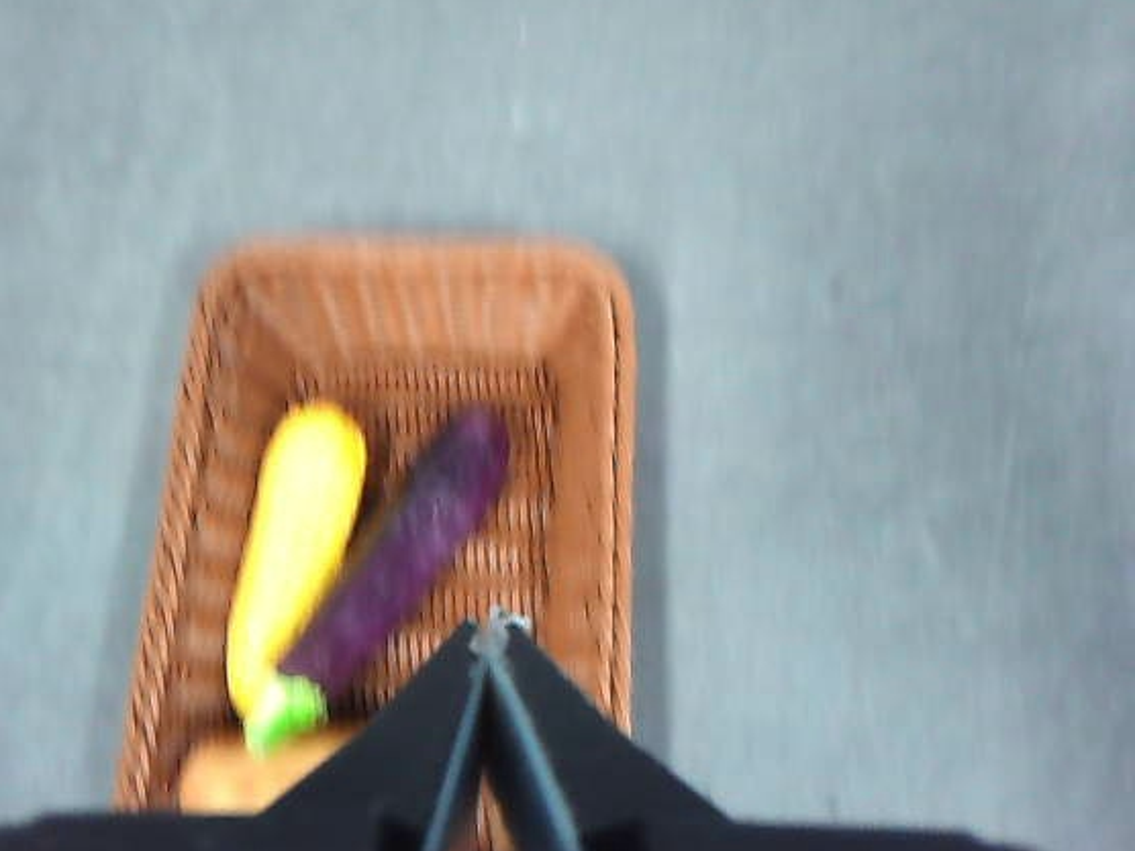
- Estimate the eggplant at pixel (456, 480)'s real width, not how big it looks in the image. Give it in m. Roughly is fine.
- about 0.03 metres
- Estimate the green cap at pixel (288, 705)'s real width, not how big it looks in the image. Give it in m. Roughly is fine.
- about 0.02 metres
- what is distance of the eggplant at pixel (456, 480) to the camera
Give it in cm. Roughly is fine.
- about 39 centimetres
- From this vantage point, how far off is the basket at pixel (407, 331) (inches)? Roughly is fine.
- about 17 inches
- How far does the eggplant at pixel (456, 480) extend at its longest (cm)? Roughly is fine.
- about 16 centimetres
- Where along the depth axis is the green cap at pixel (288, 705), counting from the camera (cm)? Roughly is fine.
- about 35 centimetres
